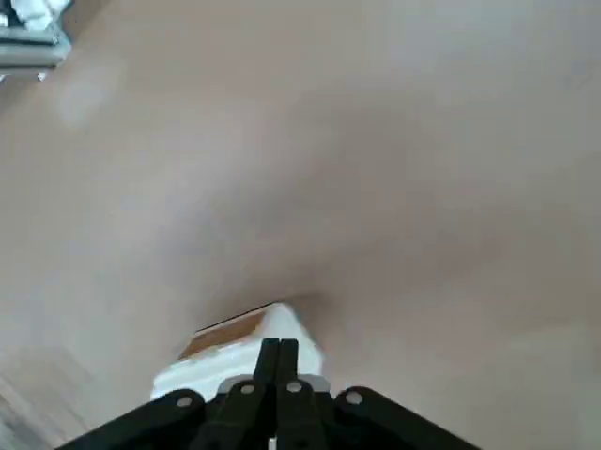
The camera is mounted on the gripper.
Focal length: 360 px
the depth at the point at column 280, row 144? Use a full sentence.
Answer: The z-distance from the camera to the point at column 280, row 144 is 46.9 centimeters.
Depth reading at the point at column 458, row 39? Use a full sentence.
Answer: The point at column 458, row 39 lies at roughly 38.0 centimeters from the camera.
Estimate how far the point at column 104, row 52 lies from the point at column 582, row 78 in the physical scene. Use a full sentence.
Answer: The direct distance between the point at column 582, row 78 and the point at column 104, row 52 works out to 55.8 centimeters.
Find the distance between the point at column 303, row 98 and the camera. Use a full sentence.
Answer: Seen from the camera, the point at column 303, row 98 lies at a depth of 43.9 centimeters.
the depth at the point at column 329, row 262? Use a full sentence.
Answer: In this image, the depth of the point at column 329, row 262 is roughly 52.4 centimeters.
